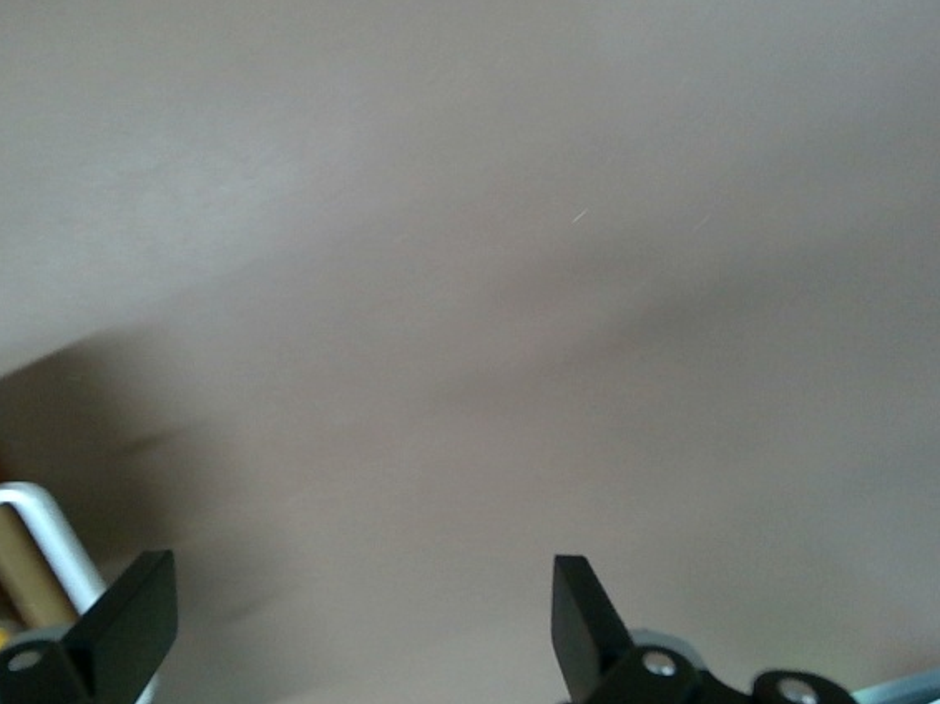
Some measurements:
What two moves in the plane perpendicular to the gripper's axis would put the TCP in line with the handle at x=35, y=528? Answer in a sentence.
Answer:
Move the gripper 21.0 centimetres to the left and 7.7 centimetres down.
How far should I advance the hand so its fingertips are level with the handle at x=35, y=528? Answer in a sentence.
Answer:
I'd say 20.7 centimetres.
